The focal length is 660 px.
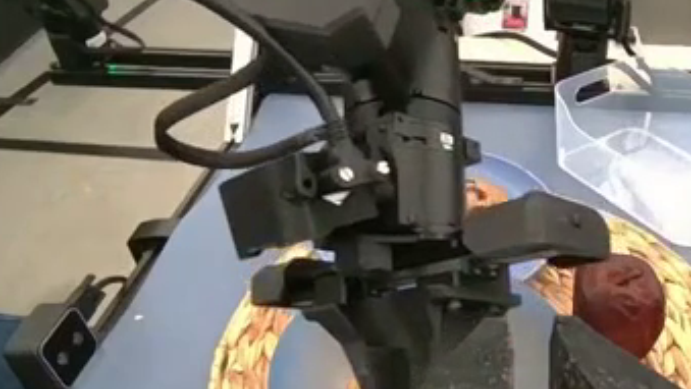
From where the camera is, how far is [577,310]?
395mm

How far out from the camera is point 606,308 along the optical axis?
37.8 cm

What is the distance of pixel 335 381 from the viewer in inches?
16.43

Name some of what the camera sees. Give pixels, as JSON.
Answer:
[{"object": "clear square tub", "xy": [683, 165]}]

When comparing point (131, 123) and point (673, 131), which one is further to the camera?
point (131, 123)

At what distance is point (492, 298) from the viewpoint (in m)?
0.263

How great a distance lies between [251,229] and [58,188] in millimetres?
2097

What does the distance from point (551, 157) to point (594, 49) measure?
0.477 ft

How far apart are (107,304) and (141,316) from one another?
3.0 centimetres

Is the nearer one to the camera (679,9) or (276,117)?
(276,117)

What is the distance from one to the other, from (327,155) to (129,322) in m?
0.328

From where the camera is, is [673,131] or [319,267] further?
[673,131]

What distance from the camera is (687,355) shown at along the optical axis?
415mm

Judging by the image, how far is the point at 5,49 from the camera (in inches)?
115.36

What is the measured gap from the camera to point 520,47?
822 millimetres

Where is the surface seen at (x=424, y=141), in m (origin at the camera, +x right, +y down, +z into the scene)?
(0.033, -0.021, 0.266)

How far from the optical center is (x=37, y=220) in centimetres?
205.3

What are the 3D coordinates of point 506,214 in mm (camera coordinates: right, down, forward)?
(57, 7, 226)
